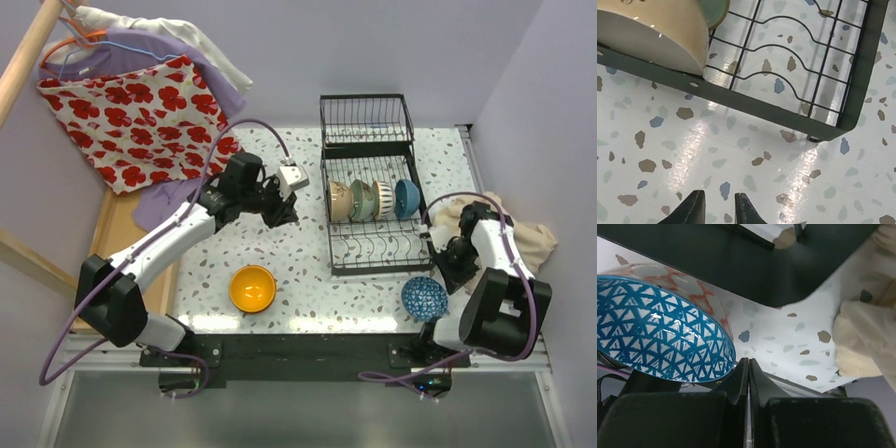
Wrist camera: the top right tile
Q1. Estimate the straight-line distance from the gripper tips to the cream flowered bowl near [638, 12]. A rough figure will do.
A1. approx 6 in

